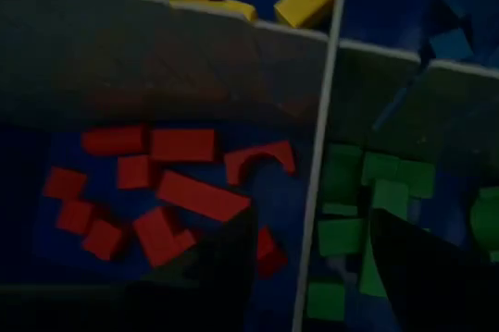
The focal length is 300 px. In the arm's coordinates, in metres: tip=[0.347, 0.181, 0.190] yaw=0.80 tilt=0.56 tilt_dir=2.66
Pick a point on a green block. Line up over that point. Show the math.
Green block: pixel (340, 231)
Going straight down, the gripper lands at: (334, 223)
Error right in the picture ≈ 0.004 m
Error up in the picture ≈ -0.007 m
Picture right, in the arm's axes = (cos(yaw), sin(yaw)) = (cos(0.80), sin(0.80)) = (0.697, 0.717)
Picture up, in the arm's axes = (-sin(yaw), cos(yaw)) = (-0.717, 0.697)
Move = error right × picture right + error up × picture up = 0.004 × (0.697, 0.717) + (-0.007) × (-0.717, 0.697) = (0.008, -0.002) m
Goal = tip + move = (0.347, 0.181) + (0.008, -0.002) = (0.355, 0.179) m
Length of the move = √(0.008² + (-0.002)²) = 0.008 m
Lined up to begin with (within 0.02 m)? 0.008 < 0.02, so yes
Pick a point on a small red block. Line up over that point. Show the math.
Small red block: pixel (67, 180)
Going straight down, the gripper lands at: (334, 223)
Error right in the picture ≈ -0.267 m
Error up in the picture ≈ 0.043 m
Picture right, in the arm's axes = (cos(yaw), sin(yaw)) = (cos(0.80), sin(0.80)) = (0.697, 0.717)
Picture up, in the arm's axes = (-sin(yaw), cos(yaw)) = (-0.717, 0.697)
Move = error right × picture right + error up × picture up = -0.267 × (0.697, 0.717) + 0.043 × (-0.717, 0.697) = (-0.217, -0.161) m
Goal = tip + move = (0.347, 0.181) + (-0.217, -0.161) = (0.130, 0.020) m
Length of the move = √((-0.217)² + (-0.161)²) = 0.270 m
Lined up to begin with (within 0.02 m)? 0.270 ≥ 0.02, so no
